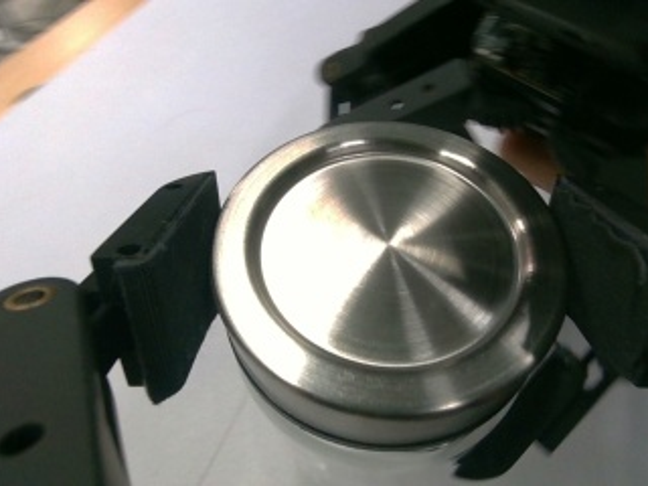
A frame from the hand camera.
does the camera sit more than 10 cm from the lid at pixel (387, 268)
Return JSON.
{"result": false}
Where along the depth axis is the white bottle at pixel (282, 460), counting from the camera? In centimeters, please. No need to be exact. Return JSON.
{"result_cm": 21}
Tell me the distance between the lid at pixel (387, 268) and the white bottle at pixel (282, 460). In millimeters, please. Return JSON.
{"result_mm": 161}
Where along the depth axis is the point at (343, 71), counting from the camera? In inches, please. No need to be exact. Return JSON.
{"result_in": 5}
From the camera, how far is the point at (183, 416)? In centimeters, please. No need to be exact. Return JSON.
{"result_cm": 22}
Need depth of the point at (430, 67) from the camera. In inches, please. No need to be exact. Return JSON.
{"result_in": 5}
